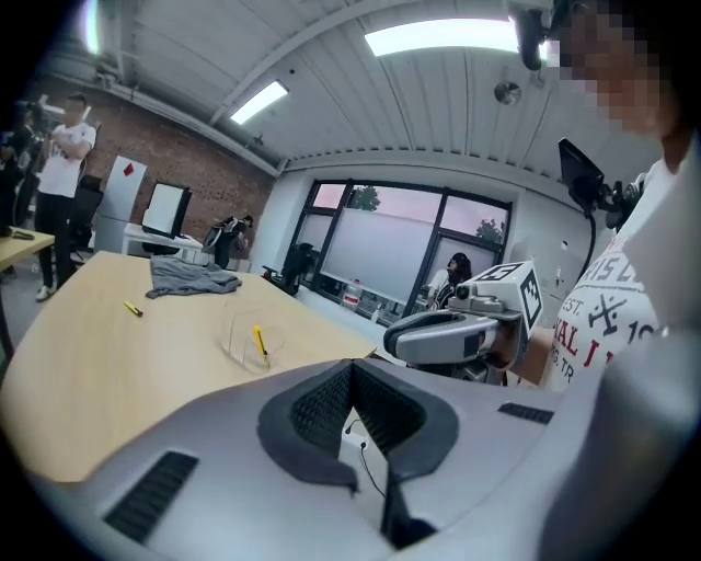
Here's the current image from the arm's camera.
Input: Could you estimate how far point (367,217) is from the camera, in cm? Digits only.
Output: 268.5
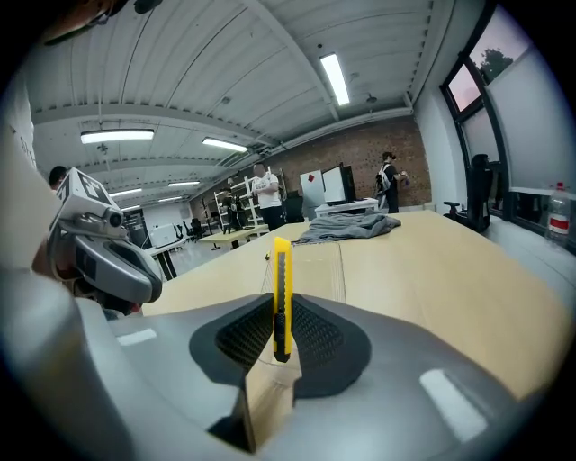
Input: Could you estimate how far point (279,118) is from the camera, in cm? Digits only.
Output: 268.1
